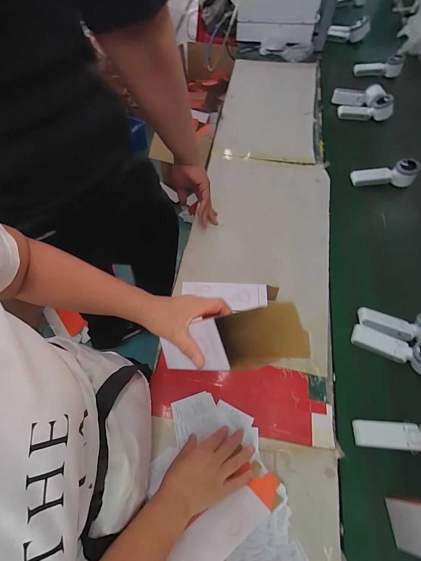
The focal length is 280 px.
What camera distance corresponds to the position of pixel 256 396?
51.8cm

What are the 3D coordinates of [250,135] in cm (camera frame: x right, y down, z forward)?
(12.8, -47.2, 96.2)

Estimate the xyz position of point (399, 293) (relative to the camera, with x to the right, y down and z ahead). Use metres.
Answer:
(0.653, 0.050, 1.003)

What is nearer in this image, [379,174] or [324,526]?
[324,526]

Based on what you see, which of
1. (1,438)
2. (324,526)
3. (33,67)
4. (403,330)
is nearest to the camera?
(1,438)

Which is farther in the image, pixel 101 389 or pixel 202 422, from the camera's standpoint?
pixel 202 422

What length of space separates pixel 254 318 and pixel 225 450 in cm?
24.1

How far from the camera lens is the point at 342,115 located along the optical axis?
40.39 inches

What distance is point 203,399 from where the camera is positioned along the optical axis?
1.676 ft

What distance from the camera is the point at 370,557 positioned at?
16.41 inches

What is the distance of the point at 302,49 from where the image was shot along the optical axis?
120.1 cm

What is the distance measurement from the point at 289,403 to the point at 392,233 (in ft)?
2.917

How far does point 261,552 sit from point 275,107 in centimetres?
119.3

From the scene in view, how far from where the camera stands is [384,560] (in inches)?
16.12

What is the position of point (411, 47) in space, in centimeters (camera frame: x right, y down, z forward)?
(80.0, -92.1, 122.3)

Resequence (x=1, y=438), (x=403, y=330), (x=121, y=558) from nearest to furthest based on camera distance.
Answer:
1. (x=1, y=438)
2. (x=121, y=558)
3. (x=403, y=330)

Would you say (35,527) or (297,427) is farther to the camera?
(297,427)

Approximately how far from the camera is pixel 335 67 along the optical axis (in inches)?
48.21

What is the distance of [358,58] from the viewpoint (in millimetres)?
1265

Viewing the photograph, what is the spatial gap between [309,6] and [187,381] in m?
1.459

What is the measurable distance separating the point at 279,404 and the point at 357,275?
747 mm

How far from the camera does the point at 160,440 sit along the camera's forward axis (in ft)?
1.536

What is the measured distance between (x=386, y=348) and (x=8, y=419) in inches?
24.81
